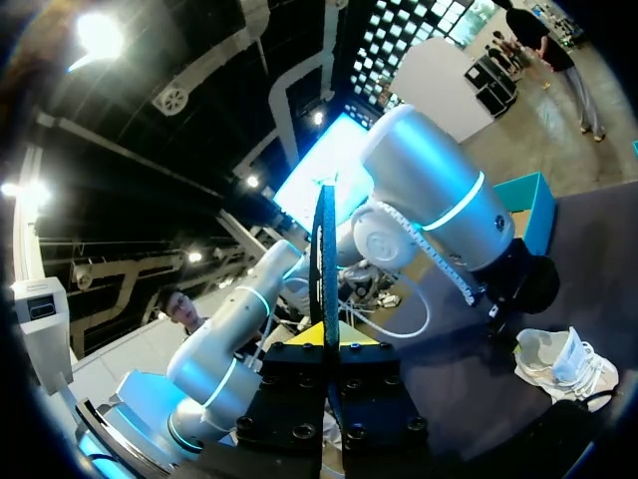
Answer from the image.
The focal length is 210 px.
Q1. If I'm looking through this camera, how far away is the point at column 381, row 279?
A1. The point at column 381, row 279 sits about 326.6 cm away.

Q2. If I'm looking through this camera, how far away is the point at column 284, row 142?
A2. The point at column 284, row 142 sits about 587.9 cm away.

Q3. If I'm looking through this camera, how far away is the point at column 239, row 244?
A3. The point at column 239, row 244 sits about 670.2 cm away.

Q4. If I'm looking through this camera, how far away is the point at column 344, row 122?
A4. The point at column 344, row 122 sits about 154.2 cm away.

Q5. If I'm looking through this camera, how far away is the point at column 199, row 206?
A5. The point at column 199, row 206 sits about 509.7 cm away.

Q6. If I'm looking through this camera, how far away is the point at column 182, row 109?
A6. The point at column 182, row 109 sits about 289.4 cm away.

